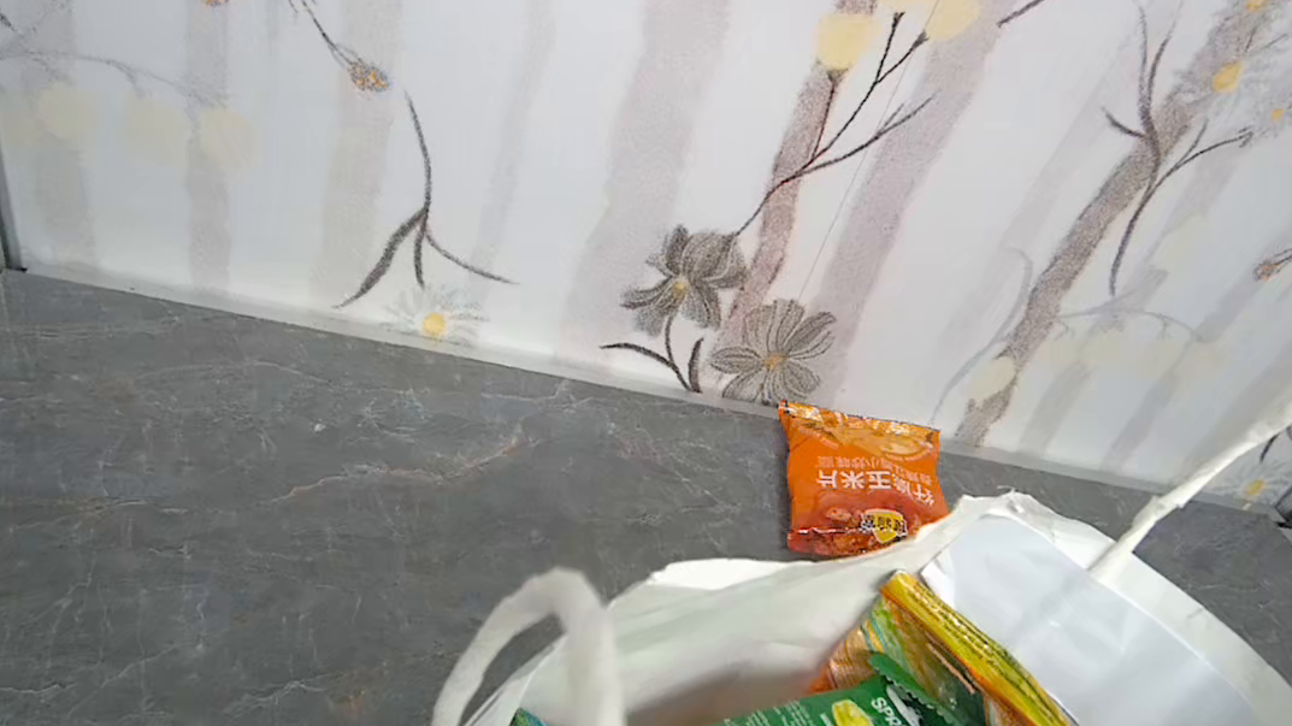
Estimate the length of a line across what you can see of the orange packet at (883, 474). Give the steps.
Real size ≈ 11.8 cm
Edge pixels: (787, 482), (937, 471)
Size in pixels = √((937 - 787)² + (482 - 471)²) = 150 px
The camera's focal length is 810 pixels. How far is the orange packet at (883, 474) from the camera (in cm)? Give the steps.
Distance = focal length × real size / size in pixels = 810 × 11.8 / 150 = 63.7 cm
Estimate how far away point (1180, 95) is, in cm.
58.0
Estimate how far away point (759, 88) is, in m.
0.557
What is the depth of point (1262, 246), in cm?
65.9
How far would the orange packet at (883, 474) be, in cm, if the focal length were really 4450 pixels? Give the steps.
Distance = focal length × real size / size in pixels = 4450 × 11.8 / 150 = 350.1 cm
